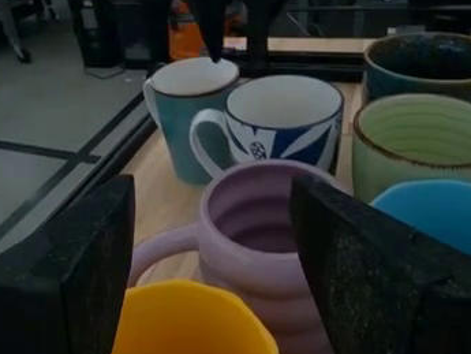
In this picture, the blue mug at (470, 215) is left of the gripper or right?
right
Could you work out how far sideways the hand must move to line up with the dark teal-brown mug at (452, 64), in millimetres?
210 to the right
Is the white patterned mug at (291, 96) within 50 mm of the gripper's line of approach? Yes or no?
no
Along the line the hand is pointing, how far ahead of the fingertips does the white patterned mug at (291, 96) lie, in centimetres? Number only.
20.7
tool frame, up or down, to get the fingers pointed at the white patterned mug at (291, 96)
down
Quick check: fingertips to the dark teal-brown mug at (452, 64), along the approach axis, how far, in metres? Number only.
0.254
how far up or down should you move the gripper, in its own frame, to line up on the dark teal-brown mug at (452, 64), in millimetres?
23 down
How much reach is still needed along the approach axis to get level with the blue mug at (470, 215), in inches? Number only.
4.0
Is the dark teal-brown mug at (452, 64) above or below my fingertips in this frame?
above
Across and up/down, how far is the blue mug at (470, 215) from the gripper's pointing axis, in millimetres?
141 to the right and 68 down
